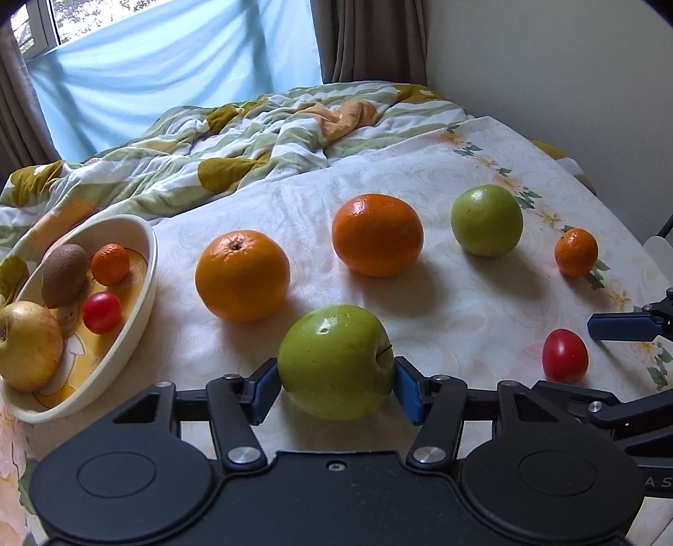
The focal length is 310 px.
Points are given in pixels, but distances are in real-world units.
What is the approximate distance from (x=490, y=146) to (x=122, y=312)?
1.318ft

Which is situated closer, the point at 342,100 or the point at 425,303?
the point at 425,303

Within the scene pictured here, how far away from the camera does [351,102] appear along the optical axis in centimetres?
77.7

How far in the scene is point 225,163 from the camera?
1.959 feet

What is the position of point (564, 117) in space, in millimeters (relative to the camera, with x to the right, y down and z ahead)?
(605, -470, 570)

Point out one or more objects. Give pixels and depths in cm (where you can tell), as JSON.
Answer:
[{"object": "yellow apple", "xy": [27, 345]}, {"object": "rumpled quilt", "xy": [260, 137], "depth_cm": 72.8}, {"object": "cream oval dish", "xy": [139, 318], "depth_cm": 16.9}, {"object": "pale cloth", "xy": [462, 311], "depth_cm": 18.2}, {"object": "kiwi", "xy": [62, 276]}, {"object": "small mandarin", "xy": [576, 251], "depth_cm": 17.2}]

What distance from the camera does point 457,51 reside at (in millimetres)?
817

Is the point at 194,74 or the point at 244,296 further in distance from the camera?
the point at 194,74

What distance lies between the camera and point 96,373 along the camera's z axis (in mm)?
135

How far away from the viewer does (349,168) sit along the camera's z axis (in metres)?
0.294

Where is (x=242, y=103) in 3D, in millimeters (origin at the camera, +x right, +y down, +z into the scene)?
(-351, -706, 975)

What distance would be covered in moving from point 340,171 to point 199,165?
0.460m

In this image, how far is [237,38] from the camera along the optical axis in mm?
947

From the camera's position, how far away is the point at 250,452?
62 mm

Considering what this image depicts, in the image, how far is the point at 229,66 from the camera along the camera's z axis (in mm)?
1039

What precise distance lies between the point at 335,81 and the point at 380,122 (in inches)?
24.32

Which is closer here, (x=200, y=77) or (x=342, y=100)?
(x=342, y=100)

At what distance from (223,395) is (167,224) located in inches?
9.43
